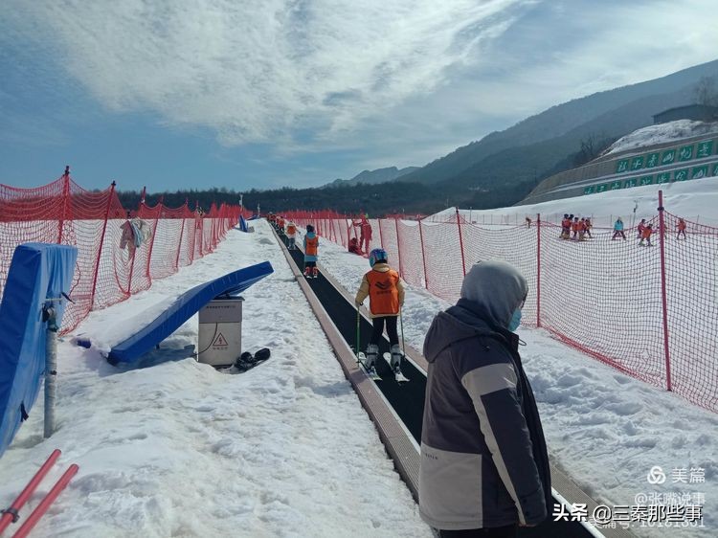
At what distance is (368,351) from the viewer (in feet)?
24.6

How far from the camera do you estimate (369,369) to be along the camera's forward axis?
7480 mm

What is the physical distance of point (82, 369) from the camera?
622 centimetres

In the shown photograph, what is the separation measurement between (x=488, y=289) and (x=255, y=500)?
2665mm

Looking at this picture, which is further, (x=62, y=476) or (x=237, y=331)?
(x=237, y=331)

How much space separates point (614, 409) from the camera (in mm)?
5703

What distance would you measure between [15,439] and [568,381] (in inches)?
237

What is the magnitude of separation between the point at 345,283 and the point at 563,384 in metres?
10.7

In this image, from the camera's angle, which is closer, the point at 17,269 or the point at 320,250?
the point at 17,269

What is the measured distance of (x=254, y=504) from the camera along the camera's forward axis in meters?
3.84

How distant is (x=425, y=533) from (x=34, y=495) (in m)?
2.64

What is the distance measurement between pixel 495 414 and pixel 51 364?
401 cm

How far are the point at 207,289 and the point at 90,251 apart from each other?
7.06 metres

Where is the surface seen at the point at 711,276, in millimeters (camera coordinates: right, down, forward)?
(10249, 209, 14984)

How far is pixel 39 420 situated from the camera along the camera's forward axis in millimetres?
4961

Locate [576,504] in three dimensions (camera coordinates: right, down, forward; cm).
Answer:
(170, 184, 402)

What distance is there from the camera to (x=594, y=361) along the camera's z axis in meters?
7.60

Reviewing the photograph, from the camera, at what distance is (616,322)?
10.4 m

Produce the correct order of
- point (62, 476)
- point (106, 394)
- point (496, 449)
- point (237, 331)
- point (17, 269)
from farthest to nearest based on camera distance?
1. point (237, 331)
2. point (106, 394)
3. point (17, 269)
4. point (62, 476)
5. point (496, 449)

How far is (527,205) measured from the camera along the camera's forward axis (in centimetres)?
7925

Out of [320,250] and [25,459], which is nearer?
[25,459]

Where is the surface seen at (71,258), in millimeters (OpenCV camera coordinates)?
(-3488, -122, 6254)

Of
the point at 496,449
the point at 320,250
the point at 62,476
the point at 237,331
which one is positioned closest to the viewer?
the point at 496,449
